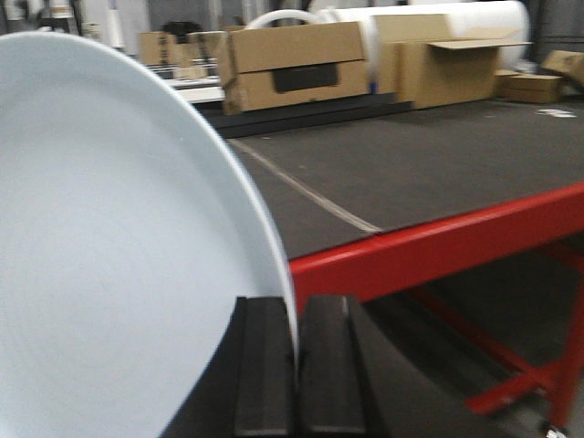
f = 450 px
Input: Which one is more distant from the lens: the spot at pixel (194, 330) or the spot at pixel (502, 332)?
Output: Farther: the spot at pixel (502, 332)
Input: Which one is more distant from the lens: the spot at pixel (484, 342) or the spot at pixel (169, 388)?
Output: Farther: the spot at pixel (484, 342)
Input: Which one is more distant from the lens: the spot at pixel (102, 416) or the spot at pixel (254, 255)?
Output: Farther: the spot at pixel (102, 416)
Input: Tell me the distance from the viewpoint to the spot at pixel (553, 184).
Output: Roughly 908 millimeters.
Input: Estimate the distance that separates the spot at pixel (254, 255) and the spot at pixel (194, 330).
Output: About 35 millimeters.
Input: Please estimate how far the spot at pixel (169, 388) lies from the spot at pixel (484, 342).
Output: About 1926 millimeters apart.
